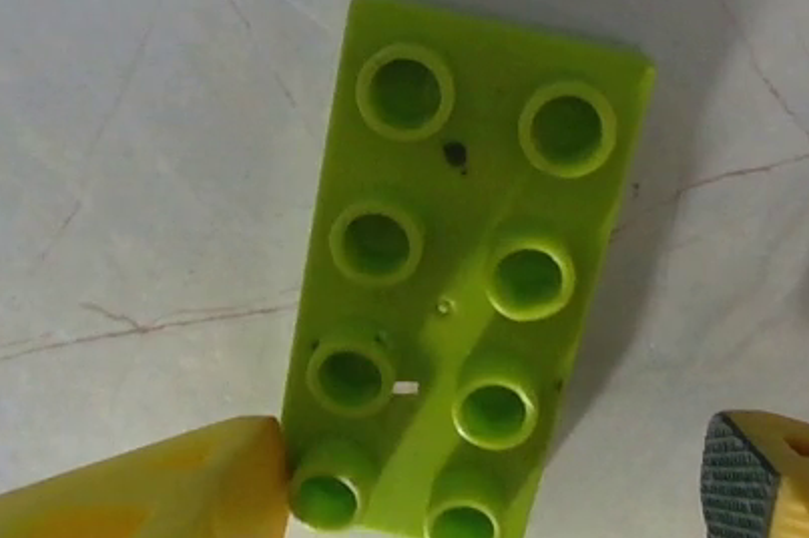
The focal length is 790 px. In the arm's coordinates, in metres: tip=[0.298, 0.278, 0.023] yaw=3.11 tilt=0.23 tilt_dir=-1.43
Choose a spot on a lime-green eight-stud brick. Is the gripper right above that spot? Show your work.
Lime-green eight-stud brick: at (462, 316)
Going straight down, the gripper lands at: (497, 456)
Gap right in the picture ≈ -0.004 m
Gap up in the picture ≈ 0.020 m
Picture right, in the arm's axes = (cos(yaw), sin(yaw)) = (cos(3.11), sin(3.11)) = (-1.000, 0.032)
Picture up, in the arm's axes = (-sin(yaw), cos(yaw)) = (-0.032, -1.000)
Move = gap right * picture right + gap up * picture up = -0.004 * (-1.000, 0.032) + 0.020 * (-0.032, -1.000) = (0.003, -0.020) m
New position = tip + move = (0.298, 0.278) + (0.003, -0.020) = (0.301, 0.258) m
Distance to move = sqrt(0.003^2 + (-0.020)^2) = 0.02022 m
Lined up (within 0.02 m)? 0.02022 >= 0.02, so no
